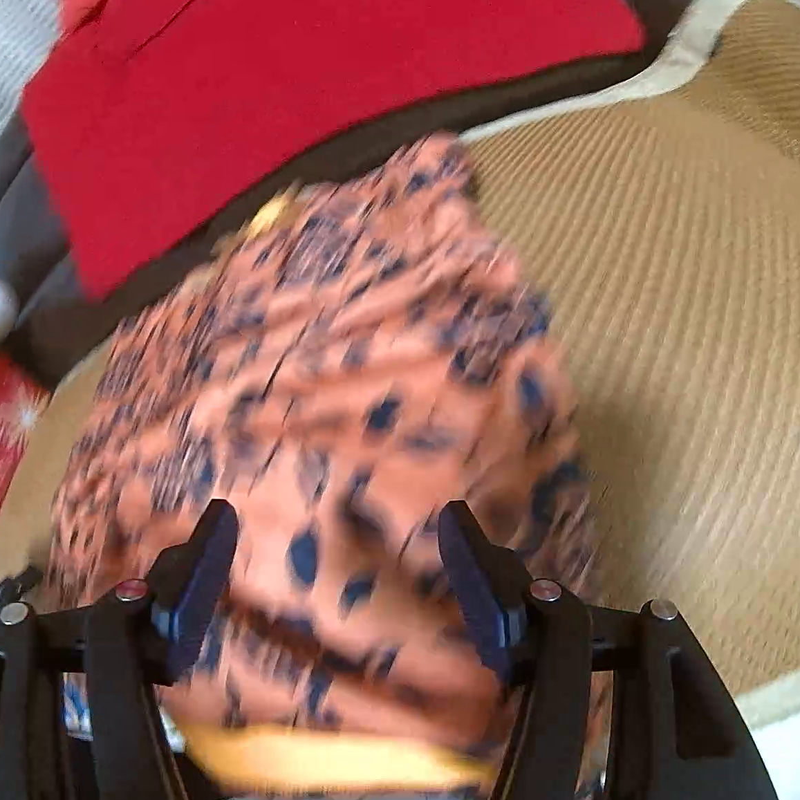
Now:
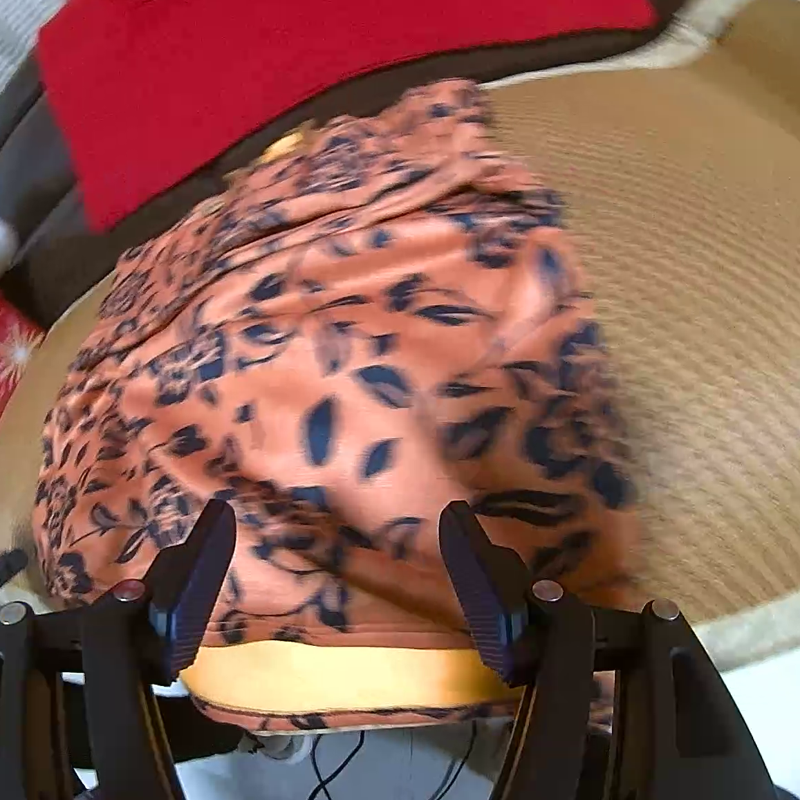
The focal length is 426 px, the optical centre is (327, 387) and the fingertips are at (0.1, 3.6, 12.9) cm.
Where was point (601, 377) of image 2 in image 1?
[579, 509]
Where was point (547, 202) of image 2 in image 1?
[528, 301]
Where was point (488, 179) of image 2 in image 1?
[467, 277]
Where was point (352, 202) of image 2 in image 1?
[331, 302]
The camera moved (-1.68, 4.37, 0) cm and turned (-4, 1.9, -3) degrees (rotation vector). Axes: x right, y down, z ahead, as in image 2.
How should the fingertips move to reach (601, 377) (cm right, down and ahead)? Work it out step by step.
Match in image 1: (579, 509)
Lens distortion: too large to triangulate
Depth: about 13.8 cm
Right of the camera: about 10.4 cm
Down from the camera: about -0.4 cm
Offset = (right, down, depth) - fingertips = (10.4, -0.4, 13.8) - (0.1, 3.6, 12.9) = (10.3, -4.0, 0.9) cm
If I closed now, would that point be between the fingertips? no
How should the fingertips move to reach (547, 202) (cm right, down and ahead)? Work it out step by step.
Match in image 1: (528, 301)
Lens distortion: too large to triangulate
Depth: about 17.9 cm
Right of the camera: about 11.1 cm
Down from the camera: about -9.3 cm
Offset = (right, down, depth) - fingertips = (11.1, -9.3, 17.9) - (0.1, 3.6, 12.9) = (11.0, -12.9, 5.0) cm
If I closed now, would that point be between the fingertips? no
